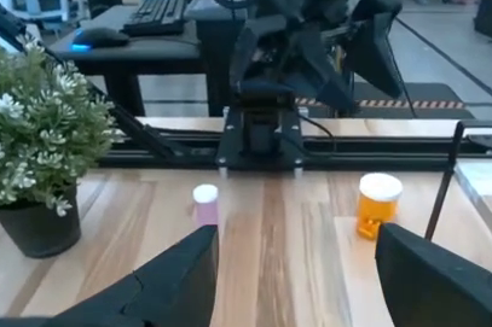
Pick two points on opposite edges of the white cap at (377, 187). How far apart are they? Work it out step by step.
Actual size ≈ 4.6 cm
Opposite edges: (359, 187), (401, 187)
Size in pixels = 401 − 359 = 42 px
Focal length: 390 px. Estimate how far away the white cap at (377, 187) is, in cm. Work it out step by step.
Distance = focal length × actual size ÷ size in pixels = 390 × 4.6 ÷ 42 = 42.7 cm
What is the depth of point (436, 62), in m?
3.667
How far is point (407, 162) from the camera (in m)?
0.565
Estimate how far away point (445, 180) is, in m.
0.325
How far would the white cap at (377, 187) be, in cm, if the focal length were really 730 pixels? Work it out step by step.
Distance = focal length × actual size ÷ size in pixels = 730 × 4.6 ÷ 42 = 80.0 cm
